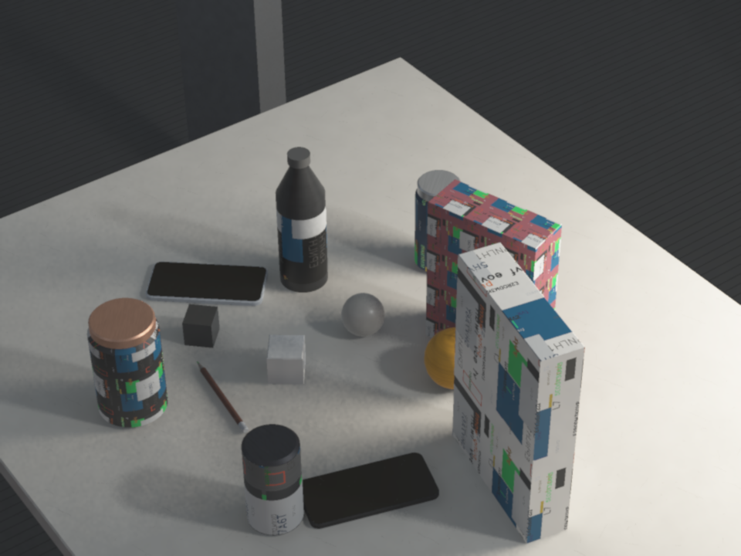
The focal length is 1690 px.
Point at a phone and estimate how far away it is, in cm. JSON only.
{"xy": [207, 283], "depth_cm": 228.1}
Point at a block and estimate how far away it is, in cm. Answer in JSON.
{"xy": [286, 359], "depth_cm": 211.3}
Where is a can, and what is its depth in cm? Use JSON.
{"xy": [272, 479], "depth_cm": 188.3}
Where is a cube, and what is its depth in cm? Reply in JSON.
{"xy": [201, 326], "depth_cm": 217.3}
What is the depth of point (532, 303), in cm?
182.2
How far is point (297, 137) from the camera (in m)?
2.556
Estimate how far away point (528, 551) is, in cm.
192.6
